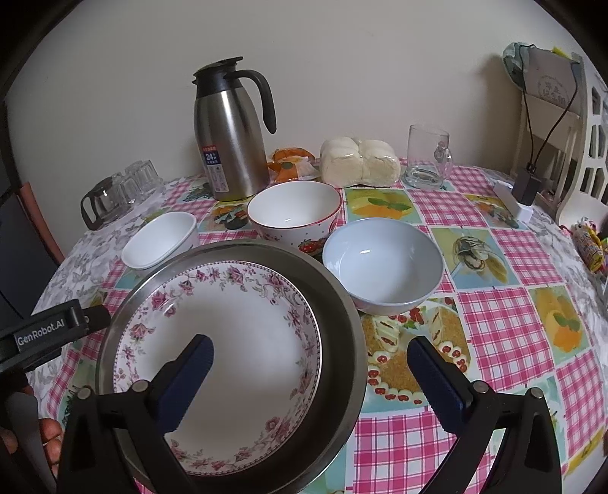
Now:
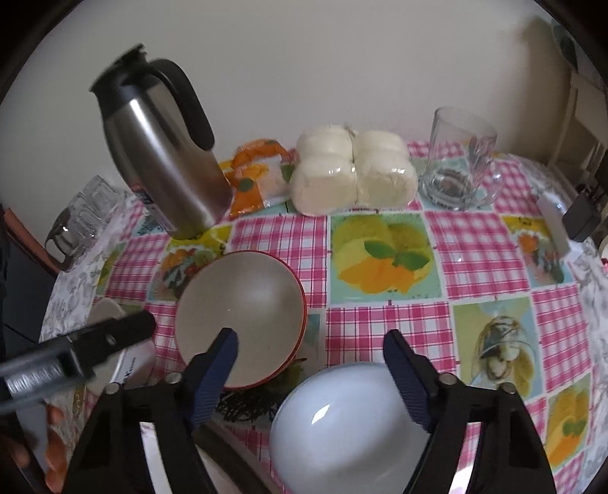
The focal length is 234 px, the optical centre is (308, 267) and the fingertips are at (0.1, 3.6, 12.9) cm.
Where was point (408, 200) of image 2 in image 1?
[395, 179]
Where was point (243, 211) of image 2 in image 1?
[283, 182]
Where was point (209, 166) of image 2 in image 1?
[260, 153]
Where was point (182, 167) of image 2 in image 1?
[246, 145]
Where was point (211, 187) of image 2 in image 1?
[259, 169]
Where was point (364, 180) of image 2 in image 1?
[367, 162]
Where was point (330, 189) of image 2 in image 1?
[346, 166]
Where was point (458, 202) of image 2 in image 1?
[430, 187]
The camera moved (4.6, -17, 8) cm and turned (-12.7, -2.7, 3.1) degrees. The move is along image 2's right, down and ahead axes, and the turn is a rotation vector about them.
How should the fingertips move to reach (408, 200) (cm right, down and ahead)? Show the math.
Match in image 1: (395, 179)
Lens distortion: too large to triangulate
Estimated depth: about 24.7 cm
Right of the camera: about 11.7 cm
Down from the camera: about -7.8 cm
Offset = (right, down, depth) - fingertips = (11.7, -7.8, 24.7) - (0.1, 3.6, 12.9) = (11.6, -11.4, 11.8) cm
Between the fingers? no
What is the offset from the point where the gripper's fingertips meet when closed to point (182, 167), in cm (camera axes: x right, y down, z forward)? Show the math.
Match in image 1: (246, 145)
Lens distortion: too large to triangulate
Estimated depth: about 23.3 cm
Right of the camera: about -15.2 cm
Down from the camera: about -12.0 cm
Offset = (right, down, depth) - fingertips = (-15.2, -12.0, 23.3) - (0.1, 3.6, 12.9) = (-15.3, -15.6, 10.4) cm
Between the fingers? no
